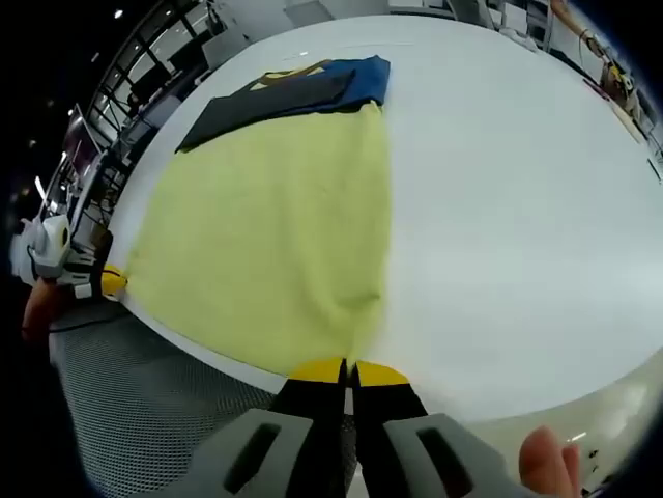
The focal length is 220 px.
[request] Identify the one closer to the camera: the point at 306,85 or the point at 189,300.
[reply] point at 189,300
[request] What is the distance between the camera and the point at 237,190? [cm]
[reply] 18.9
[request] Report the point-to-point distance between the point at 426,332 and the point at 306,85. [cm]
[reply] 32.3
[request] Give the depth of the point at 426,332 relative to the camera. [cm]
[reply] 11.9
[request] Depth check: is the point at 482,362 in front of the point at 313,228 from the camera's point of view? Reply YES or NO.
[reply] YES
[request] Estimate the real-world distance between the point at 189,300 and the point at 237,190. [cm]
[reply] 11.6
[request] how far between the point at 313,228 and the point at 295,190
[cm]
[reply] 4.2
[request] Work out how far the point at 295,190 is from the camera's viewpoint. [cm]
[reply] 17.1
